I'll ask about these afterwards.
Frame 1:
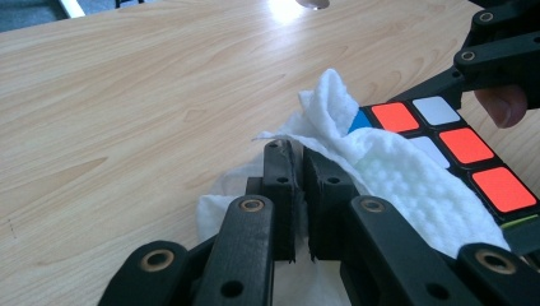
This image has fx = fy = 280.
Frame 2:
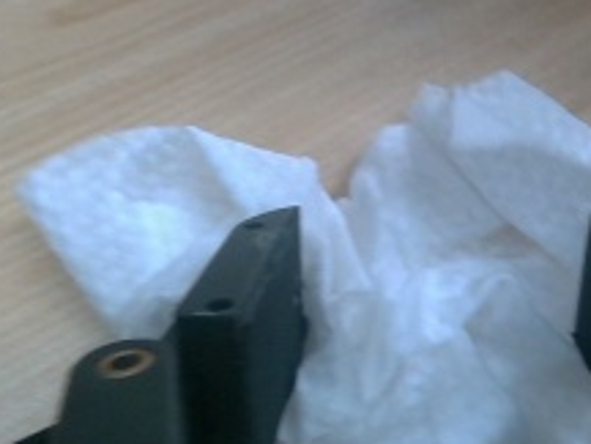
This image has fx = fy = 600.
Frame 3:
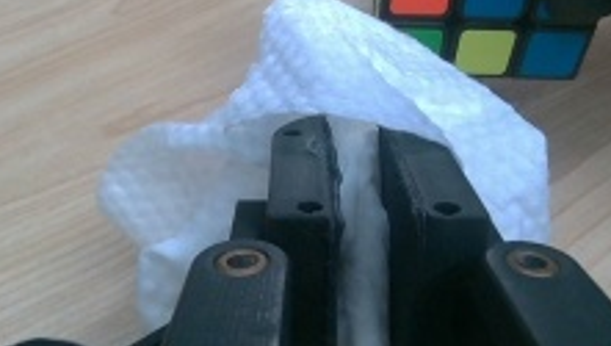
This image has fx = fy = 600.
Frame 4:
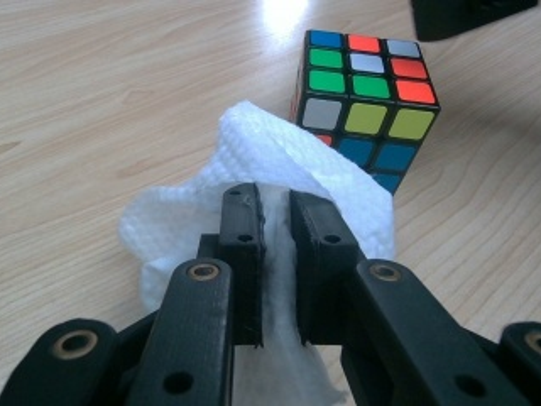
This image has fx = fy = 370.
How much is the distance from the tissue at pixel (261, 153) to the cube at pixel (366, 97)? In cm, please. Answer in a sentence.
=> A straight line from the tissue at pixel (261, 153) to the cube at pixel (366, 97) would be 7.3 centimetres long.
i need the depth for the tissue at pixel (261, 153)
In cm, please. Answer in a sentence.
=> The camera is separated from the tissue at pixel (261, 153) by 9.8 centimetres.
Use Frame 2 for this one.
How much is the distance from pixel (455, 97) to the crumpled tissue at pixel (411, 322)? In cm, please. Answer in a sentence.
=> From pixel (455, 97) to the crumpled tissue at pixel (411, 322) it is 5.1 centimetres.
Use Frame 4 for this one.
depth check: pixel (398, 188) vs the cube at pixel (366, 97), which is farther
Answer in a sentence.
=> Out of pixel (398, 188) and the cube at pixel (366, 97), the one further from the camera is pixel (398, 188).
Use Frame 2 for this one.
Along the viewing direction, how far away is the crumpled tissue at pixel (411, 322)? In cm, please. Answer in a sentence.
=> The crumpled tissue at pixel (411, 322) has a depth from the camera of 9.4 centimetres.
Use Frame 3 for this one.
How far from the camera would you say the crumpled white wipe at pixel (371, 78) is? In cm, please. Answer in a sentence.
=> From where the picture was taken, the crumpled white wipe at pixel (371, 78) is about 10.0 centimetres away.
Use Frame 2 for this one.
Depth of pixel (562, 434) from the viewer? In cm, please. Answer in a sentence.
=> Relative to the camera, pixel (562, 434) sits at a depth of 8.6 centimetres.
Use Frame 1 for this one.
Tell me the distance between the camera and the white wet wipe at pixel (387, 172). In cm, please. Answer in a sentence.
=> The depth of the white wet wipe at pixel (387, 172) is 8.2 centimetres.
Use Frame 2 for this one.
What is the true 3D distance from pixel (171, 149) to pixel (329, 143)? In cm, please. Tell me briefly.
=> Pixel (171, 149) and pixel (329, 143) are 4.0 centimetres apart.
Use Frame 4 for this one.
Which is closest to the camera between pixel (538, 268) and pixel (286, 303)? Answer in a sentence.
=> Between pixel (538, 268) and pixel (286, 303), the one more in the foreground is pixel (286, 303).
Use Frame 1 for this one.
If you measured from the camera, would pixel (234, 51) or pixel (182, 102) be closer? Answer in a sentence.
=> Of pixel (234, 51) and pixel (182, 102), the camera is closer to pixel (182, 102).
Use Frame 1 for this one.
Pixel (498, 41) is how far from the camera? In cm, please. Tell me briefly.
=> Pixel (498, 41) sits 11.8 centimetres from the camera.
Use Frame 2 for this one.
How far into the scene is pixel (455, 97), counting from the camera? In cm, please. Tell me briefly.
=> The distance between the lens and pixel (455, 97) is 12.0 centimetres.
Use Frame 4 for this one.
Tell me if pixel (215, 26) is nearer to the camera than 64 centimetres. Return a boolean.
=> true
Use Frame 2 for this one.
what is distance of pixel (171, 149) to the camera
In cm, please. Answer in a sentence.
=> As far as I can tell, pixel (171, 149) is 10.9 centimetres from the camera.
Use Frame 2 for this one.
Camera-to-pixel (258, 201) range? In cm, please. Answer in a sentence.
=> The estimated depth of pixel (258, 201) from the camera is 10.5 centimetres.
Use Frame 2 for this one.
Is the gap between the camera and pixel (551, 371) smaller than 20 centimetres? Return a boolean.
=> true
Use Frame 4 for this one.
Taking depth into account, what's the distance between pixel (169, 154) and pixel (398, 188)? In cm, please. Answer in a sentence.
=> In the real scene, pixel (169, 154) and pixel (398, 188) are separated by 12.4 centimetres, point to point.
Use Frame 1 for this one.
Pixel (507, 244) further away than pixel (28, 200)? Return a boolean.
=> false
